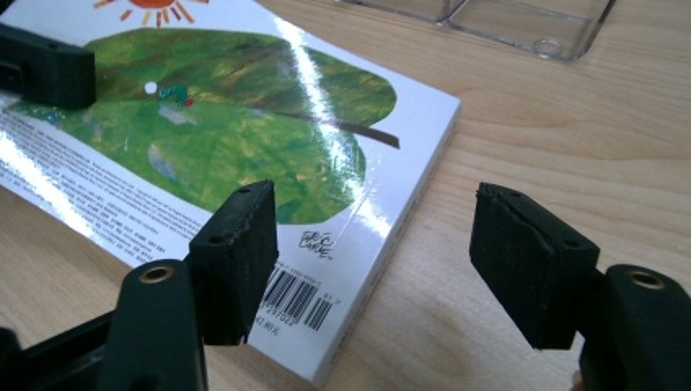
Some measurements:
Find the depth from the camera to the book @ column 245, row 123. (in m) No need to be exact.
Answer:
About 0.16 m.
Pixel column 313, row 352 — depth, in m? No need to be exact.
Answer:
About 0.11 m from the camera.
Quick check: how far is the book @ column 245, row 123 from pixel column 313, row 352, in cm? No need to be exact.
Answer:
Looks like 10 cm.
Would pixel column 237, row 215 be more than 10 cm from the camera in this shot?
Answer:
no
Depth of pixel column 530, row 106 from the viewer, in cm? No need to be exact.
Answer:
Close to 18 cm.
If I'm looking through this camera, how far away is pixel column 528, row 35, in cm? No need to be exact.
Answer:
21 cm.
